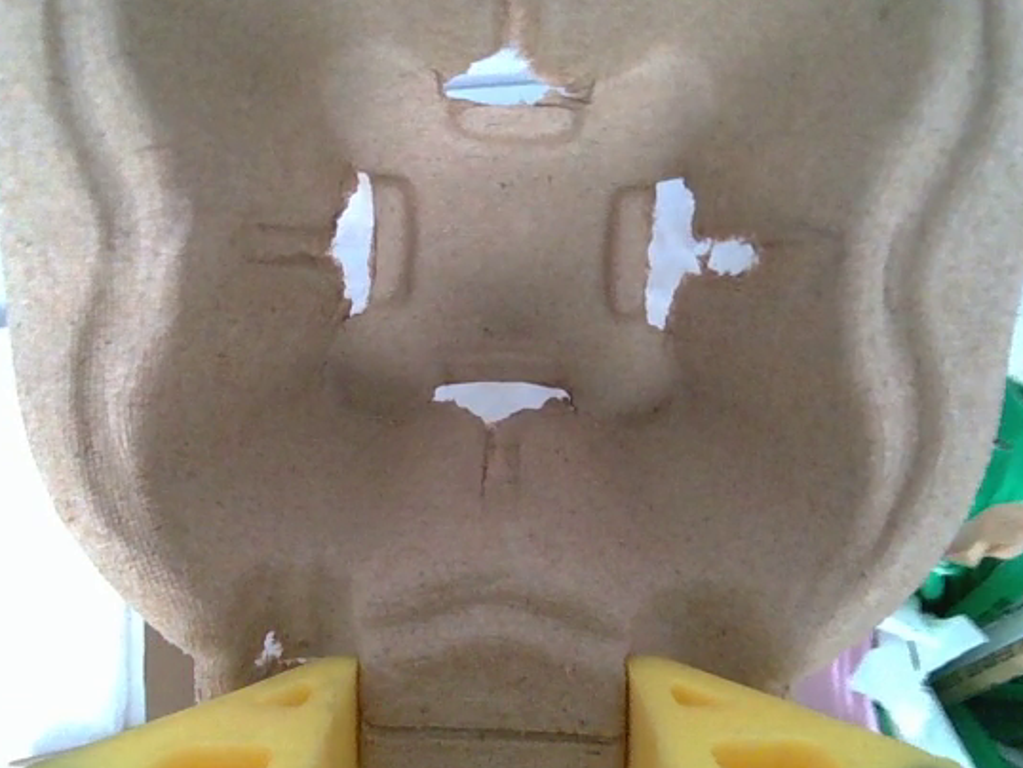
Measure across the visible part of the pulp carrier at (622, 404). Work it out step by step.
Real size ~ 10.1 cm
Edges: (21, 404), (999, 404)
Size in the image = 999 - 21 = 978 px
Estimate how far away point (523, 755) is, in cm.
8.6
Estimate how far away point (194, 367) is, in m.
0.08
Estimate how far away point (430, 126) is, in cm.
9.0
